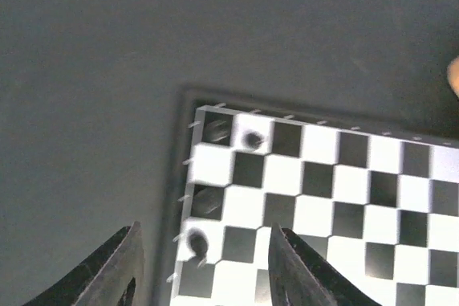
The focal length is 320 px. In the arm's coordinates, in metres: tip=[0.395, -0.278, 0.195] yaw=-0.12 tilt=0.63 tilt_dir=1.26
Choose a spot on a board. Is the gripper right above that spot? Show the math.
Board: pixel (367, 192)
Spot straight below the gripper: (179, 208)
Gap right in the image ≈ 0.167 m
Gap up in the image ≈ 0.014 m
Image right, in the arm's axes = (cos(yaw), sin(yaw)) = (cos(-0.12), sin(-0.12)) = (0.993, -0.120)
Image up, in the arm's axes = (-sin(yaw), cos(yaw)) = (0.120, 0.993)
Move = gap right × image right + gap up × image up = 0.167 × (0.993, -0.120) + 0.014 × (0.120, 0.993) = (0.168, -0.006) m
Target = tip + move = (0.395, -0.278) + (0.168, -0.006) = (0.563, -0.284) m
Length of the move = √(0.168² + (-0.006)²) = 0.168 m
Lined up (within 0.02 m)? 0.168 ≥ 0.02, so no
